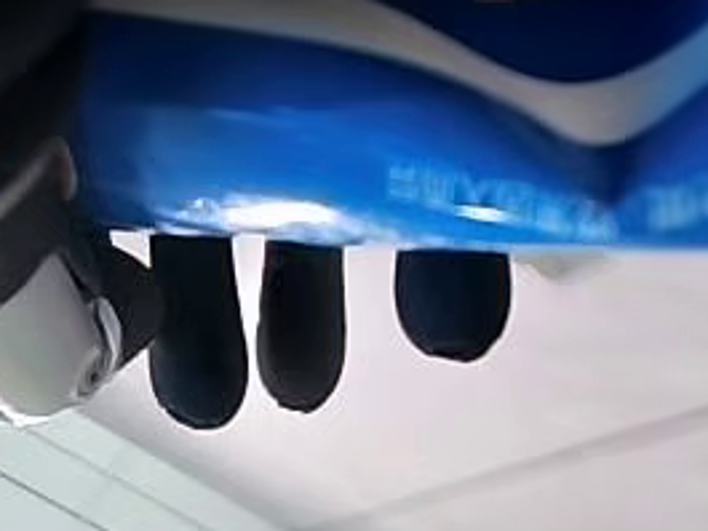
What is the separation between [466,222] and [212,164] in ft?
0.07

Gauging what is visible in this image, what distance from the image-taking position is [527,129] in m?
0.07

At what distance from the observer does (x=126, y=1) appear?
68mm

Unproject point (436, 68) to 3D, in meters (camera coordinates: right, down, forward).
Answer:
(0.006, -0.015, 0.068)

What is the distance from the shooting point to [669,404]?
64.2cm

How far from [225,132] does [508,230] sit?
2.4cm

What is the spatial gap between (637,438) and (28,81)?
690 millimetres

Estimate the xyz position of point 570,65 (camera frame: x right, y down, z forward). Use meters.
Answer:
(0.016, -0.015, 0.068)

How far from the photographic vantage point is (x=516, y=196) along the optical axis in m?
0.07

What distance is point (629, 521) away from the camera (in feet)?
2.56

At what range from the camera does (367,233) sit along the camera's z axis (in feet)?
0.24

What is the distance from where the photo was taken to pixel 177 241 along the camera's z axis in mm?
134

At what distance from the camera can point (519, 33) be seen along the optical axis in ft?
0.23

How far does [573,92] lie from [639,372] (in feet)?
1.96

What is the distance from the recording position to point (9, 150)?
0.07 m

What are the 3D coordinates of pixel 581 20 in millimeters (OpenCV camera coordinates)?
(17, -19, 70)
